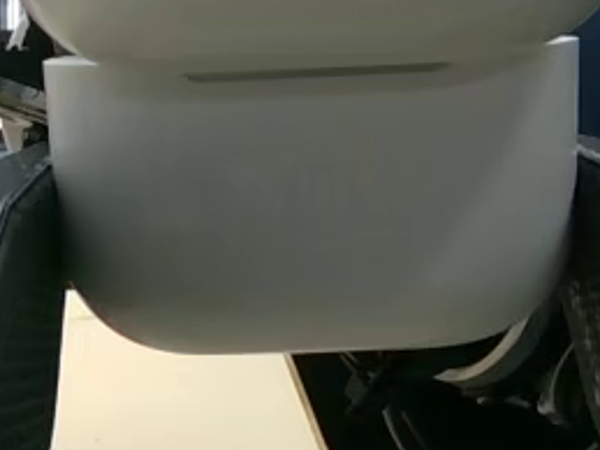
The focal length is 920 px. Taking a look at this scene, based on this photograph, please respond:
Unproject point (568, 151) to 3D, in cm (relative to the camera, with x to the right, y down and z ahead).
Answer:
(2.6, -0.7, 9.1)

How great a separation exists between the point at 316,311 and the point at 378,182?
0.01 meters

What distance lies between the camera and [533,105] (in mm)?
86

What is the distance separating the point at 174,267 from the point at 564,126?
3.9 centimetres

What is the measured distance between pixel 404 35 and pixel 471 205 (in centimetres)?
1.9

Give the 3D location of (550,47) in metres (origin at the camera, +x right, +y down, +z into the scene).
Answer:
(0.023, -0.016, 0.085)

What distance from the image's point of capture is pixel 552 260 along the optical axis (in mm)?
92

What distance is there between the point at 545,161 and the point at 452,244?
0.46 inches

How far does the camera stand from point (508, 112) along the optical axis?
0.09 m

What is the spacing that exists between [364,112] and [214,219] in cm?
1.7

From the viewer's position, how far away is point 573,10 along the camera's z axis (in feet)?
0.26

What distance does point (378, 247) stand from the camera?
90mm

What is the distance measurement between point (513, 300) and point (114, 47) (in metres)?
0.04

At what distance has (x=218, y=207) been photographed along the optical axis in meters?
0.09

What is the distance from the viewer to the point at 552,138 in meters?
0.09

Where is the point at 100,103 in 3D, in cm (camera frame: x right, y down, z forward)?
(-1.9, -1.1, 8.5)

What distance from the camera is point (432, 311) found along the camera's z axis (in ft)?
0.30

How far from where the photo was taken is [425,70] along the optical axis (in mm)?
83
